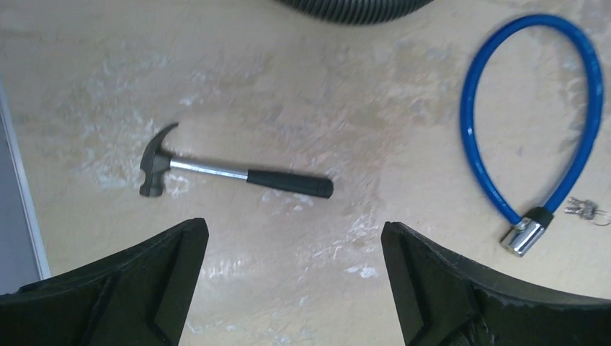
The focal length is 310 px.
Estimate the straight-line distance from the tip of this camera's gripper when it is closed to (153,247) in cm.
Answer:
6.5

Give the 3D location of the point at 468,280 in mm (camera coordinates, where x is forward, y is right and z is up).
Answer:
(77, 40, -26)

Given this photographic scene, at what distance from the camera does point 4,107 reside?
0.24 metres

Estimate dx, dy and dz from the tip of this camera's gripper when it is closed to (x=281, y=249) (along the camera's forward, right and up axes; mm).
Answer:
(158, -20, -49)

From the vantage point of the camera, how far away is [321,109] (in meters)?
0.29

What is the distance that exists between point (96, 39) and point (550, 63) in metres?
0.44

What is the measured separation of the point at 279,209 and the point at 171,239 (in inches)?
7.53

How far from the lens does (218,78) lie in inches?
10.51

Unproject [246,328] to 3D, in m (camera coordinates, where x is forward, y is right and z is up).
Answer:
(0.314, -0.064, -0.156)

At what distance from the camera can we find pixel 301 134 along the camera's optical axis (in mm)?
290

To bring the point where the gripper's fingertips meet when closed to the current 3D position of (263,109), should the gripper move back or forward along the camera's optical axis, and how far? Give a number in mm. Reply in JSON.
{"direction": "forward", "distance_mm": 131}

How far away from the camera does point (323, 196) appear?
0.970 feet

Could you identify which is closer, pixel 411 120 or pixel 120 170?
pixel 120 170

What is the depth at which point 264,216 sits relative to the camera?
0.974 feet

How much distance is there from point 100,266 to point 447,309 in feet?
0.31

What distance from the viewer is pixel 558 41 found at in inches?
13.04

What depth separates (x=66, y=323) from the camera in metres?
0.06

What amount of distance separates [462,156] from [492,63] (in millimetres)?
100

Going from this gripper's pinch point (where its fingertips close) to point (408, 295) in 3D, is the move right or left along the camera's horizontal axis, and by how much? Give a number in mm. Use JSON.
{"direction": "right", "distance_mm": 43}

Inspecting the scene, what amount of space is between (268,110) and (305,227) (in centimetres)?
11.8

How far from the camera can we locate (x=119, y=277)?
0.258 feet

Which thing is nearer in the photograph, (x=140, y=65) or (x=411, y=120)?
(x=140, y=65)

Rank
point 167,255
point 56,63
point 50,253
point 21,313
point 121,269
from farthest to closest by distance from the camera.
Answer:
point 50,253, point 56,63, point 167,255, point 121,269, point 21,313

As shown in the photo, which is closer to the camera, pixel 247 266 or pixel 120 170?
pixel 120 170

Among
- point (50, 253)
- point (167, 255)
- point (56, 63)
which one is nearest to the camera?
point (167, 255)

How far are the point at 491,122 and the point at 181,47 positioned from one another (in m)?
0.32

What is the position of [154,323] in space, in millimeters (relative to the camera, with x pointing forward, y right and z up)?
(96, -49, -47)
